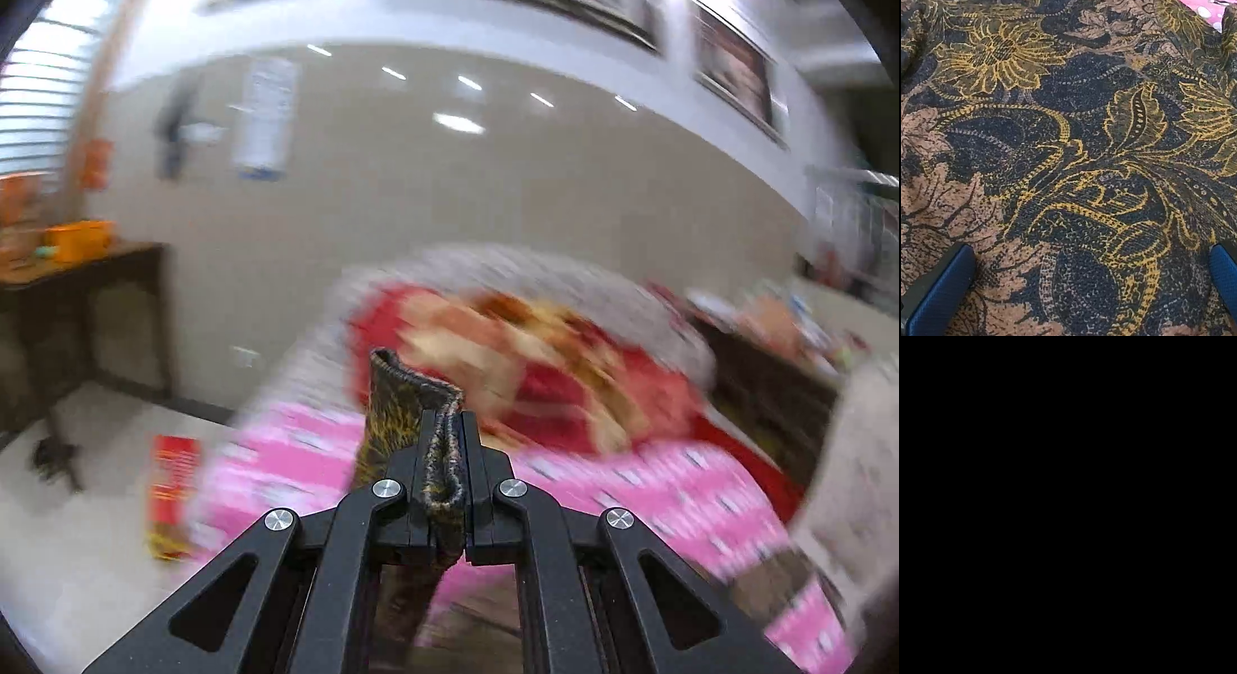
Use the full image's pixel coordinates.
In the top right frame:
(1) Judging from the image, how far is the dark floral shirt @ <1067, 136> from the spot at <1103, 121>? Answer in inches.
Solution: About 0.9 in.
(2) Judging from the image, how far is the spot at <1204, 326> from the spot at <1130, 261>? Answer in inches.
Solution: About 1.6 in.
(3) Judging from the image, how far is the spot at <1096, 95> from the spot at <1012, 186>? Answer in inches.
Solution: About 3.0 in.
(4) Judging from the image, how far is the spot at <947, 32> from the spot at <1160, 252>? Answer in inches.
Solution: About 8.7 in.
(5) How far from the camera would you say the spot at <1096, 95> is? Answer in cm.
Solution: Maybe 16.0 cm.
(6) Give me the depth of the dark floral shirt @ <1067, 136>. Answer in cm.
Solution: Close to 14.2 cm.
